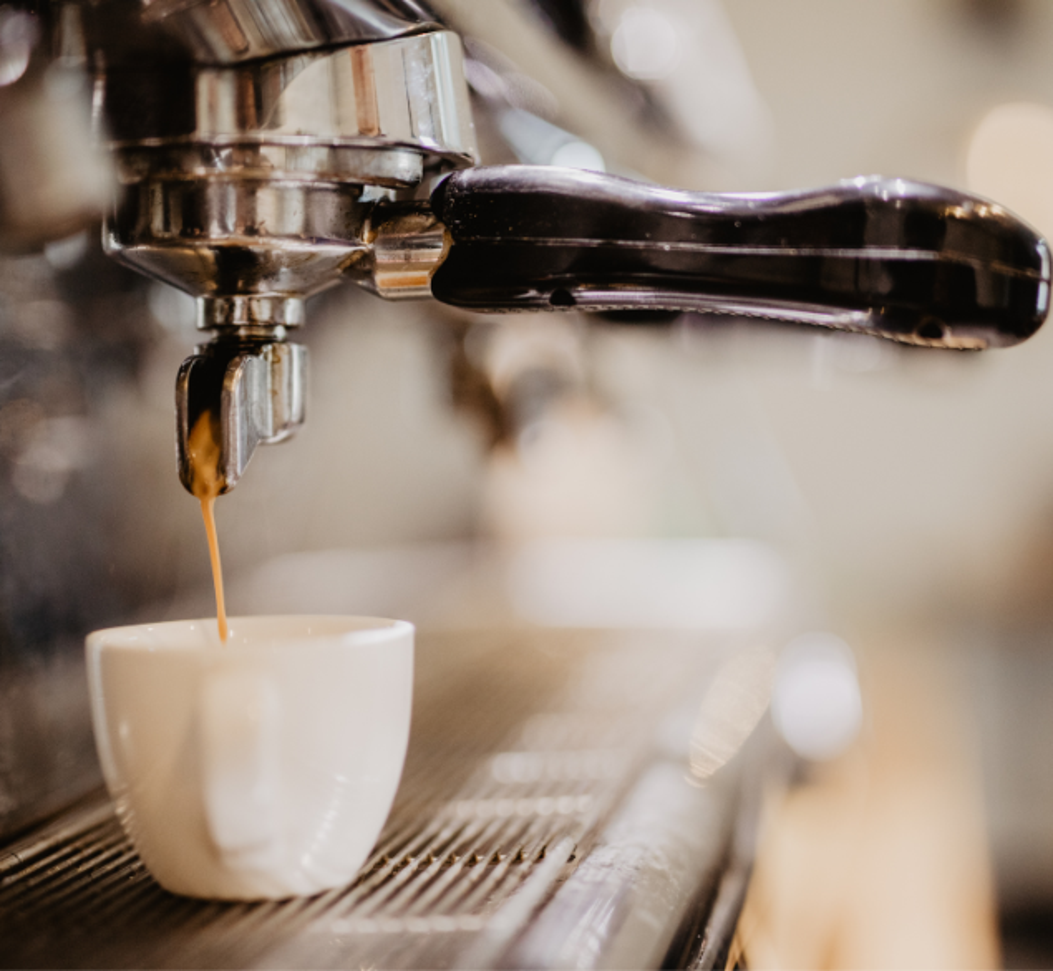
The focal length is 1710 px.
To pick up the white espresso cup at (254,746), how wide is it across? Reply in plain English. -> My estimate is 5.9 cm.
How much does the cup handle at (241,766) measure along its longest side? Reply in plain English. -> I'd guess 3.7 cm.
What would a ruler say the cup rim at (211,637) is, lengthwise? Reply in plain English. -> 6.6 cm end to end.
How wide is the cup handle at (241,766), so I know how far to open the claw? Reply in plain English. -> 1.4 cm or so.
What does the coffee drip at (208,499) measure lengthwise? Reply in plain English. -> around 4.6 cm
